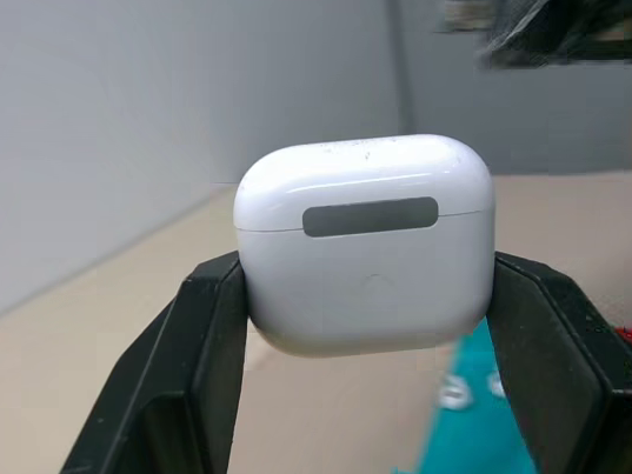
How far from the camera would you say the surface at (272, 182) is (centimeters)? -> Approximately 8.4cm.
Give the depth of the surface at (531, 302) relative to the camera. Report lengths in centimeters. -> Approximately 7.7cm.
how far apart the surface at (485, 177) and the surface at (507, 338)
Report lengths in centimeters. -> Approximately 3.1cm.
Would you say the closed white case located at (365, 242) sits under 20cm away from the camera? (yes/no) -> Yes.
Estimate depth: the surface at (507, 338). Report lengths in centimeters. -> Approximately 8.7cm.
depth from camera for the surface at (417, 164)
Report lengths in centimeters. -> Approximately 8.3cm.
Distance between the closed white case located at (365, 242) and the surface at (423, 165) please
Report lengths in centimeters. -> Approximately 1.7cm.
